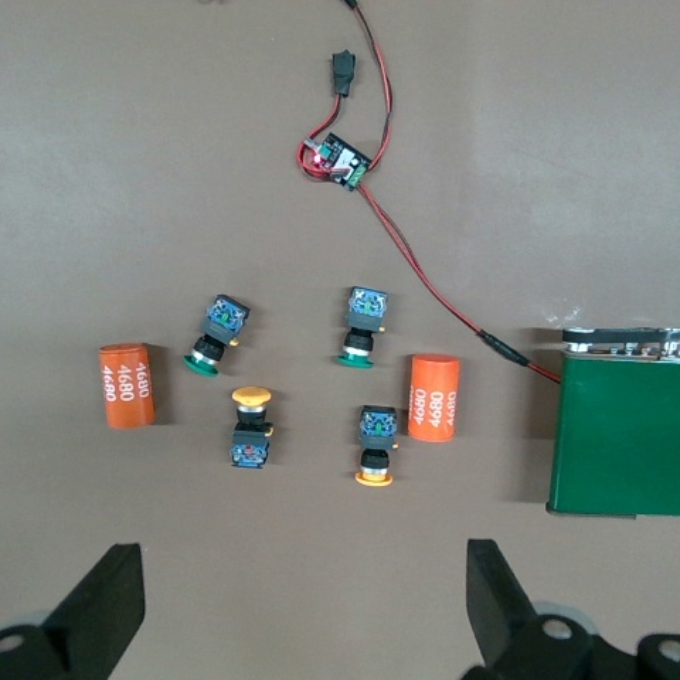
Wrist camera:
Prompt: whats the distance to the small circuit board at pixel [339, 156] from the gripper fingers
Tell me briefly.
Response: Approximately 0.435 m.

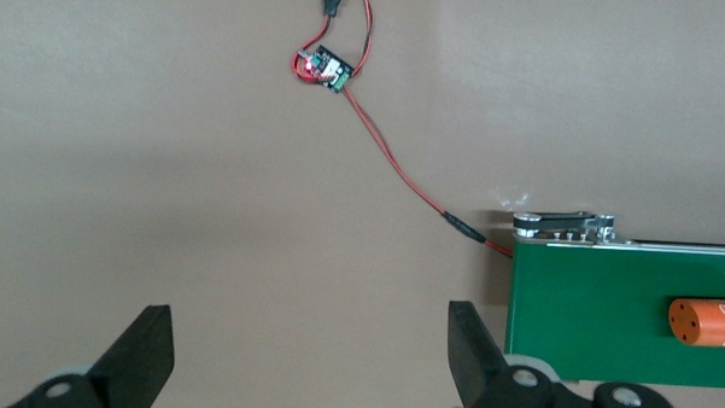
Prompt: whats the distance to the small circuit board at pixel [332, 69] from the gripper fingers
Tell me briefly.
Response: Approximately 0.397 m.

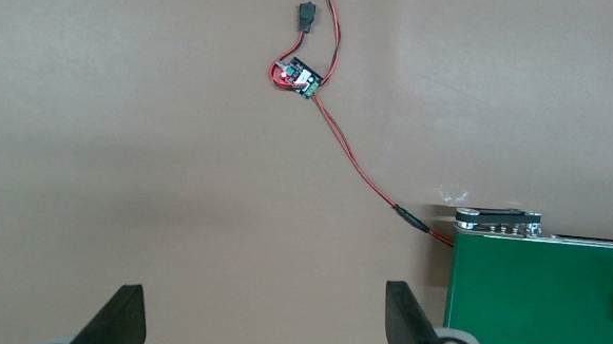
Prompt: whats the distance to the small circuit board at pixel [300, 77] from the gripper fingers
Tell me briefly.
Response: Approximately 0.405 m.

